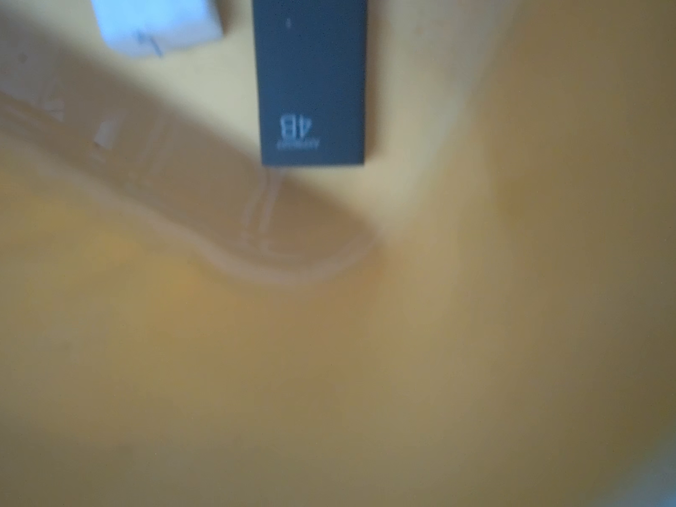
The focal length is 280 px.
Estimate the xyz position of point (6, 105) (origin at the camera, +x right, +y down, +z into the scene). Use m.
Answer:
(-0.086, -0.035, 0.071)

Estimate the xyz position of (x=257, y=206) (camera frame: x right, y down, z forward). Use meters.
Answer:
(-0.022, -0.012, 0.078)

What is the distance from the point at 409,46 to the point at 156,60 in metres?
0.062

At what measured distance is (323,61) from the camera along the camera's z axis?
61 mm

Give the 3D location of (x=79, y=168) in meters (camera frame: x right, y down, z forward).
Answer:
(-0.070, -0.021, 0.074)

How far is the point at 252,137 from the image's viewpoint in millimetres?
74

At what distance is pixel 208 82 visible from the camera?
0.230 feet

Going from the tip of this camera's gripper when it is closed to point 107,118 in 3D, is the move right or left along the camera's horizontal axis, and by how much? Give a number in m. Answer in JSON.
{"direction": "left", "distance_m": 0.057}

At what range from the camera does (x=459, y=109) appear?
72 mm

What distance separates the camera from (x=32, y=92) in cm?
7.0

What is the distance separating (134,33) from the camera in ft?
0.198

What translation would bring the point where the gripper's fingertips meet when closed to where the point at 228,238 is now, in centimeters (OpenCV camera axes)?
(-2.8, -5.4, -1.7)

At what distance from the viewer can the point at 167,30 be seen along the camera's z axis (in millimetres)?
61

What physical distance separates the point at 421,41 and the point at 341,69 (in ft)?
0.076

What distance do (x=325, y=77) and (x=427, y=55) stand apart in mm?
27

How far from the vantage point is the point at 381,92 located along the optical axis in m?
0.071

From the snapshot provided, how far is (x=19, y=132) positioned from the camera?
7.2 cm

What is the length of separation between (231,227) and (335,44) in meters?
0.049

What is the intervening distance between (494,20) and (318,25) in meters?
0.042

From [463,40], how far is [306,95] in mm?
40

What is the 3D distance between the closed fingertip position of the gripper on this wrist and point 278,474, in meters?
0.053
